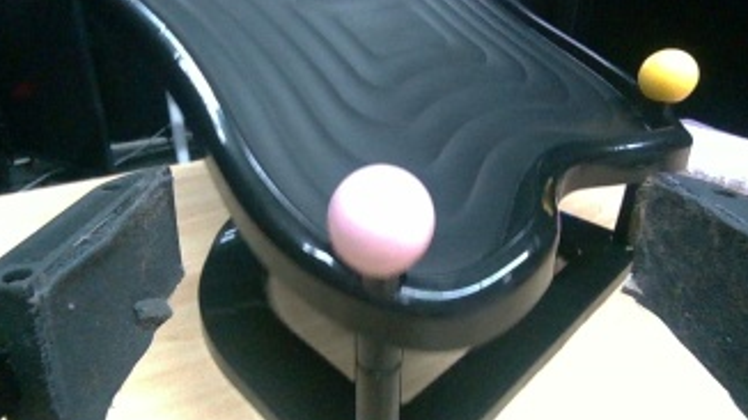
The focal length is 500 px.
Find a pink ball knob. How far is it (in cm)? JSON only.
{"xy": [382, 207], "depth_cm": 13.1}
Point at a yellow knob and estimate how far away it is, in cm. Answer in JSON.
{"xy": [668, 74], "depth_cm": 28.6}
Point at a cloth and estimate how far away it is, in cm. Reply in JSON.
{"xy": [746, 166], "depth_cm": 41.6}
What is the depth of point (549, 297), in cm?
29.1
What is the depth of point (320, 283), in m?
0.15
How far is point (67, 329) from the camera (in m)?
0.07
